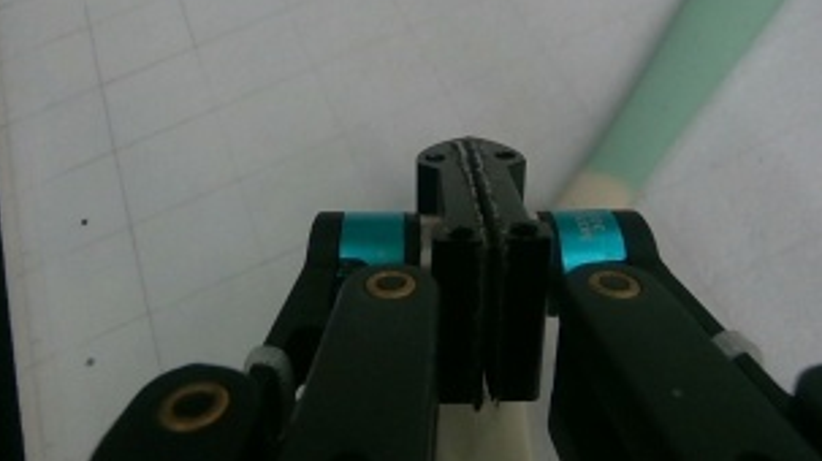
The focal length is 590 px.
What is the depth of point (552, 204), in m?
0.101
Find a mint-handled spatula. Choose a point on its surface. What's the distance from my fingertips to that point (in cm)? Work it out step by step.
Where the fingertips would meet: at (451, 201), depth ≈ 11.2 cm
Mint-handled spatula: at (720, 17), depth ≈ 12.4 cm
Forward = object depth - fingertip depth = 12.4 - 11.2 = 1.2 cm
Right of the fingertips ≈ 5.8 cm
Down from the fingertips ≈ -3.8 cm
Distance = √(forward² + right² + down²) = √(1.2² + 5.8² + (-3.8)²) = 7.0 cm
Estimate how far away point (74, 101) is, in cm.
13.7
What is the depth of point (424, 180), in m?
0.095
